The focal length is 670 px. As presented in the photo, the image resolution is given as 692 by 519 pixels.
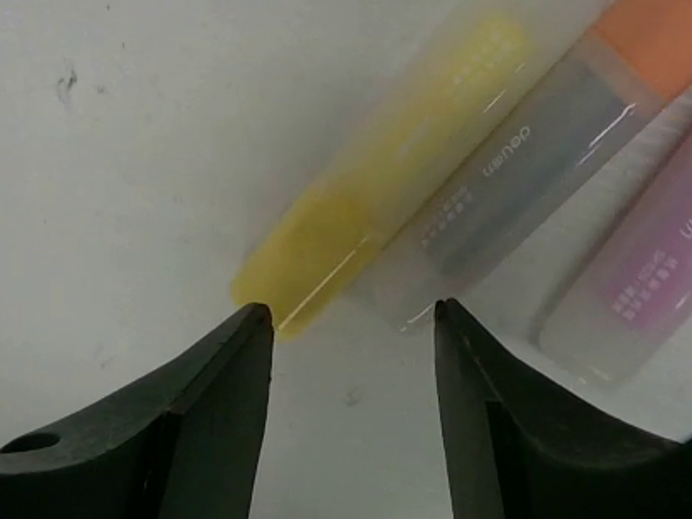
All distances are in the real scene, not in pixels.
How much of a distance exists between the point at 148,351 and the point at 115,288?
2.3 cm

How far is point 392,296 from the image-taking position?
0.176 meters

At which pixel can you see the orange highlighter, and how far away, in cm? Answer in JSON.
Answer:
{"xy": [625, 91], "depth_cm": 12.6}

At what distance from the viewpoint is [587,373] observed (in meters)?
0.160

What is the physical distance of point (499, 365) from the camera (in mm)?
101

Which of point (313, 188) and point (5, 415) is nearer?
point (313, 188)

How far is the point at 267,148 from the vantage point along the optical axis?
174mm

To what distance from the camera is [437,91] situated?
0.148 meters

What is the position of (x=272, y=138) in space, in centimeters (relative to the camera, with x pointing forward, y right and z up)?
(17.3, -1.9, 3.2)

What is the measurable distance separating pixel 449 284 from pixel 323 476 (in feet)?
0.254

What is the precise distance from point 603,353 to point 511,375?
2.55 inches

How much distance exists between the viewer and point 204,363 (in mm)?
106

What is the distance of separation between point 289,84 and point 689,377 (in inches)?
4.76

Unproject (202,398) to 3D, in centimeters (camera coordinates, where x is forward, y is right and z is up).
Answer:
(9.1, -1.9, -1.9)

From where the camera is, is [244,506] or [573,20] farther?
[573,20]

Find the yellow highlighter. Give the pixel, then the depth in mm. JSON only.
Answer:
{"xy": [390, 165], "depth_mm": 153}

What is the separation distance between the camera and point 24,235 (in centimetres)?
21.4

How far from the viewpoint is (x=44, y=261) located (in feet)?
0.703

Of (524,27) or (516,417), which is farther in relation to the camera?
(524,27)
